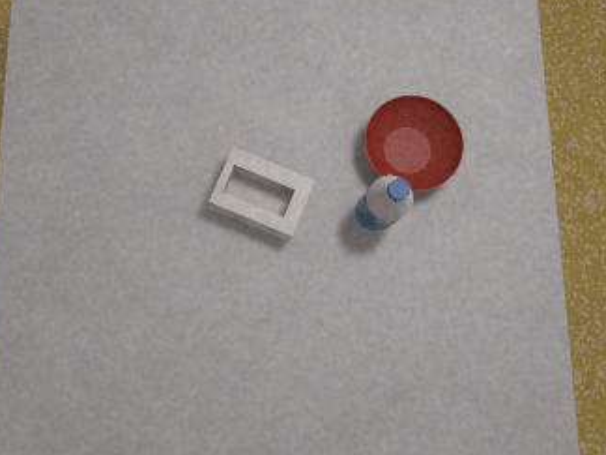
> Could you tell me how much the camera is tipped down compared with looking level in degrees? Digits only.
79
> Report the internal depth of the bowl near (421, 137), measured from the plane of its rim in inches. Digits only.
1.7
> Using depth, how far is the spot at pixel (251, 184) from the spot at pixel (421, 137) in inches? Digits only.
11.4
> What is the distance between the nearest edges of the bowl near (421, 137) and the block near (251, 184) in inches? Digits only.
3.6
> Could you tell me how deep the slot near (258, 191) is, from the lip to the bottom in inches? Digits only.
1.7
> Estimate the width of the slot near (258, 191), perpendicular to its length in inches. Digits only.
1.9
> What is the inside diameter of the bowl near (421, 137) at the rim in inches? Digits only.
6.1
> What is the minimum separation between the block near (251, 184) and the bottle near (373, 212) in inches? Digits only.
3.0
